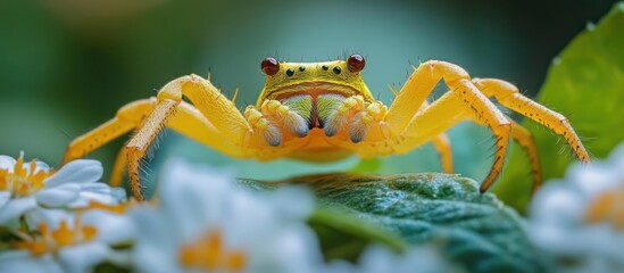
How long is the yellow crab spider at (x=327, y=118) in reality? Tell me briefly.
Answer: Roughly 0.8 inches.
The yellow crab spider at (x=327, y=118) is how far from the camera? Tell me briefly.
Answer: About 2.0 inches.
